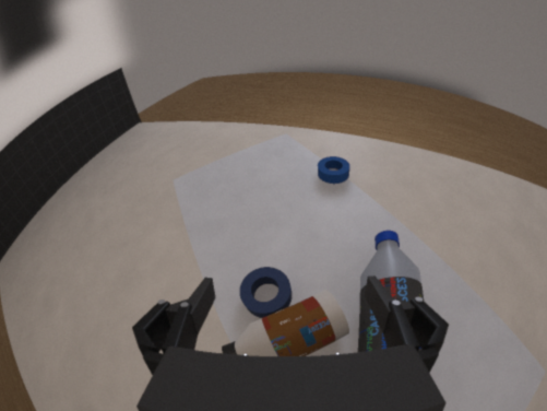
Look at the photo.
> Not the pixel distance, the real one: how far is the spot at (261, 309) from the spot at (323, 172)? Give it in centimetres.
24.8
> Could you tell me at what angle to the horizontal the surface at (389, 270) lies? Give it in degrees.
18
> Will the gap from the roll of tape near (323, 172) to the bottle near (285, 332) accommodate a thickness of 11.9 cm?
yes
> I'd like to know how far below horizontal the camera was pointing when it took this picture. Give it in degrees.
44
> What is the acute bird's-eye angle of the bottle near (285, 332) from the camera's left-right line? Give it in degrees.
22
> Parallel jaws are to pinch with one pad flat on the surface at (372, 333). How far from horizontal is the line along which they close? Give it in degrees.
41
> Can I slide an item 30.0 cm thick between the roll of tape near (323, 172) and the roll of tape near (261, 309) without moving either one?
no
